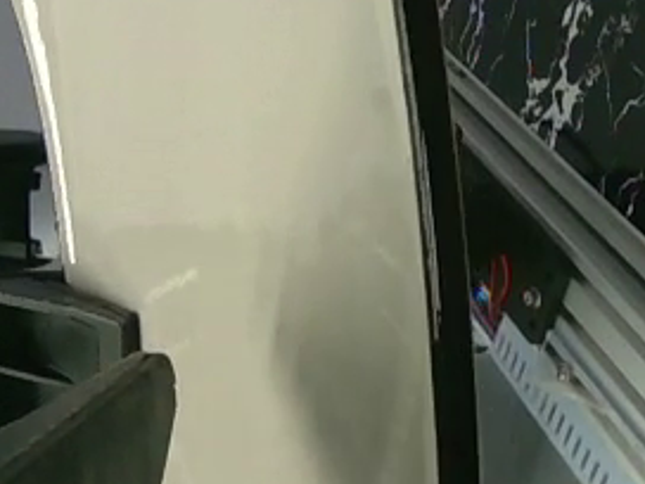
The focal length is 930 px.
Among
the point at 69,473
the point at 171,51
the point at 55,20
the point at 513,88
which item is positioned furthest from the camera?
the point at 513,88

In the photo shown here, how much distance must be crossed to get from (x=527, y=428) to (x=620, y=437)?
0.105 m

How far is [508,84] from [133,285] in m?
0.483

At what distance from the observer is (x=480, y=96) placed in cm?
69.4

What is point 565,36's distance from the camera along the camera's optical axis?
0.589 m

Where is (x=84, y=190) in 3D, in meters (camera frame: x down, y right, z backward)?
(-0.013, -0.060, -0.245)

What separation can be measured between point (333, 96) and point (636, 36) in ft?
1.503

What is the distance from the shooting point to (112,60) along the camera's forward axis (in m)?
0.208

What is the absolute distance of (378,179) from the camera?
0.342 feet

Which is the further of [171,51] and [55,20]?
[55,20]

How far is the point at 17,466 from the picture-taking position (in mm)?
98

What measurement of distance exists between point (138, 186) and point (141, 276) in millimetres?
22

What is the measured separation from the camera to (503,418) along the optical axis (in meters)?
0.679

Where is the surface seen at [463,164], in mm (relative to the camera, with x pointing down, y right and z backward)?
(-60, 111, -718)

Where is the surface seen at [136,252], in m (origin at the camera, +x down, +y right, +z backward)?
(0.002, -0.041, -0.217)

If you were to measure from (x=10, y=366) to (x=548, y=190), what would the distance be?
1.371 ft

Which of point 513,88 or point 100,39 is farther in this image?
point 513,88

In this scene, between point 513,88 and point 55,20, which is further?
point 513,88

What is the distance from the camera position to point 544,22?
0.610m

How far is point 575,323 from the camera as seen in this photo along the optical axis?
1.930ft

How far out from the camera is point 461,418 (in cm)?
9.5

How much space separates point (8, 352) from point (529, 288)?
1.371 feet

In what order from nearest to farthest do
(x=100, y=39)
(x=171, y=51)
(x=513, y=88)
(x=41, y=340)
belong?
(x=171, y=51) → (x=100, y=39) → (x=41, y=340) → (x=513, y=88)
